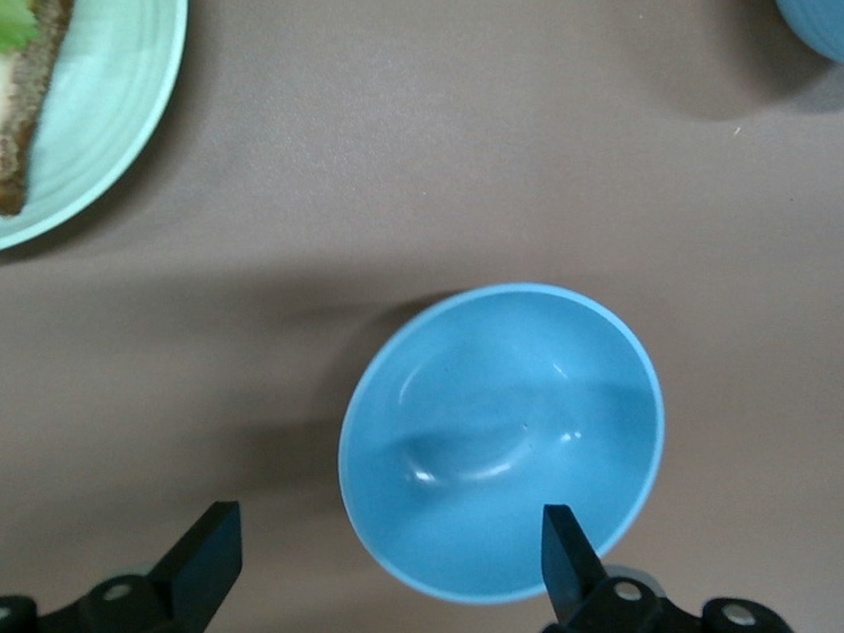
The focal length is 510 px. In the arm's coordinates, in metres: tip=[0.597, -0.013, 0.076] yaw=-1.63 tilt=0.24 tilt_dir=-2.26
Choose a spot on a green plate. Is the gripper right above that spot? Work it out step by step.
Green plate: pixel (119, 62)
Spot straight below the gripper: (378, 446)
Gap right in the image: about -0.087 m
Gap up in the image: about 0.151 m
Image right, in the arm's axes = (cos(yaw), sin(yaw)) = (cos(-1.63), sin(-1.63)) = (-0.059, -0.998)
Image up, in the arm's axes = (-sin(yaw), cos(yaw)) = (0.998, -0.059)
Move = gap right * image right + gap up * image up = -0.087 * (-0.059, -0.998) + 0.151 * (0.998, -0.059) = (0.156, 0.078) m
New position = tip + move = (0.597, -0.013) + (0.156, 0.078) = (0.753, 0.065) m
Length of the move = sqrt(0.156^2 + 0.078^2) = 0.174 m
Lined up (within 0.02 m)? 0.174 >= 0.02, so no
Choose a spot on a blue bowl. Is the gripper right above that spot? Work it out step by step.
Blue bowl: pixel (511, 402)
Spot straight below the gripper: (378, 446)
Gap right in the image: about 0.063 m
Gap up in the image: about 0.008 m
Image right, in the arm's axes = (cos(yaw), sin(yaw)) = (cos(-1.63), sin(-1.63)) = (-0.059, -0.998)
Image up, in the arm's axes = (-sin(yaw), cos(yaw)) = (0.998, -0.059)
Move = gap right * image right + gap up * image up = 0.063 * (-0.059, -0.998) + 0.008 * (0.998, -0.059) = (0.004, -0.063) m
New position = tip + move = (0.597, -0.013) + (0.004, -0.063) = (0.601, -0.076) m
Length of the move = sqrt(0.004^2 + (-0.063)^2) = 0.063 m
Lined up (within 0.02 m)? 0.063 >= 0.02, so no
